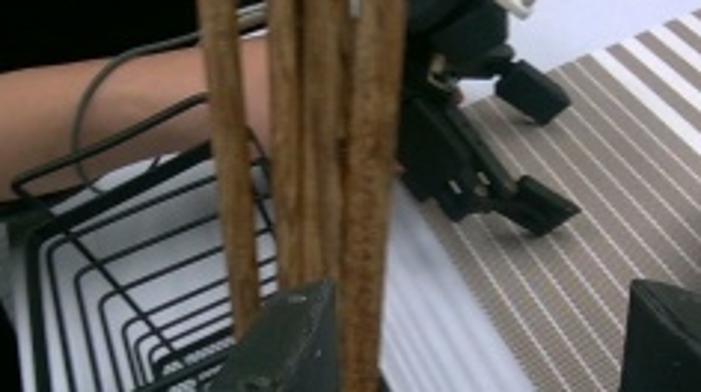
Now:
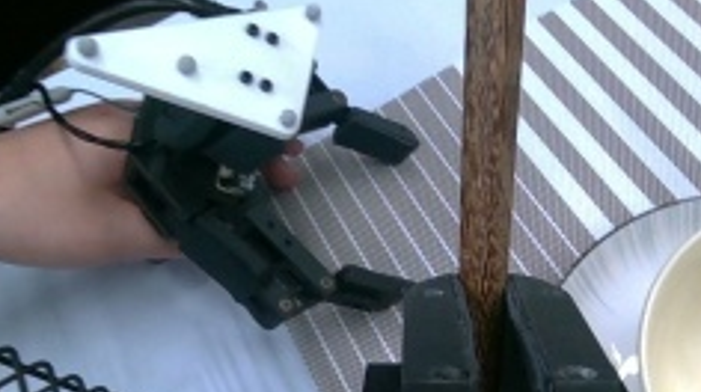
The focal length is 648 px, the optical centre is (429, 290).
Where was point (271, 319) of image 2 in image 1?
[460, 208]
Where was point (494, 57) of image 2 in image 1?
moved
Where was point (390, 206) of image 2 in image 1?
[539, 157]
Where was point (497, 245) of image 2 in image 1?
moved
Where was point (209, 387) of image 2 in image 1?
hidden
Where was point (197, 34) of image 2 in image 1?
out of view
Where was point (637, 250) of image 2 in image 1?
out of view
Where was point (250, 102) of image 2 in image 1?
out of view
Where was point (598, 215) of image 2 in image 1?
out of view
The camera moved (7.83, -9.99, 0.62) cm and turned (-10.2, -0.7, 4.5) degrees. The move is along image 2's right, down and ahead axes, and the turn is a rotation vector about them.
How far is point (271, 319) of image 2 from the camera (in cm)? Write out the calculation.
Same point in image 1: (460, 208)
Lens distortion: small
Without the rotation = (460, 208) rotated by (10.2, 0.7, -4.5) degrees = (458, 84)
Shift in y = 84 - 319 = -235 px
Pixels from centre = 84 - 290 = -206 px
Depth = (focal length * move down - pixels from centre * move ahead) / shift = (648 * (-9.99) - (-206) * 0.62) / (-235) = (-6473.52 - (-127.72)) / (-235) = -6345.8 / (-235) = 27.0 cm
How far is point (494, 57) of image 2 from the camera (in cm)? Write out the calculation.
Same point in image 1: it moved, so can't triangulate
Estimated depth ~ 8.3 cm
